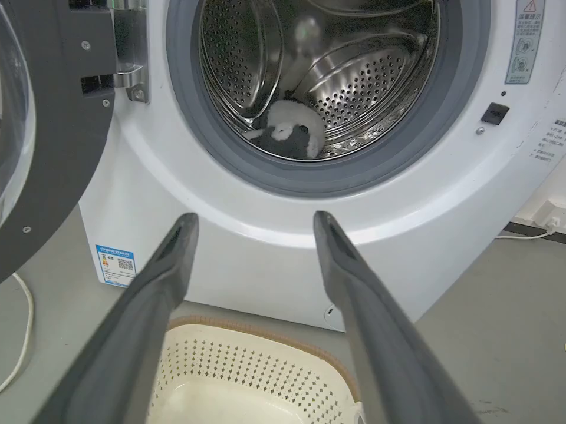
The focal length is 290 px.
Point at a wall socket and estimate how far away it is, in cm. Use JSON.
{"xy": [557, 209], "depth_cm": 91.1}
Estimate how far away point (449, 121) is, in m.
0.326
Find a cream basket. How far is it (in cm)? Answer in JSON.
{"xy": [240, 376], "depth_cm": 46.5}
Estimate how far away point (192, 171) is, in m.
0.407
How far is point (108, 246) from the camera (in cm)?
49.4
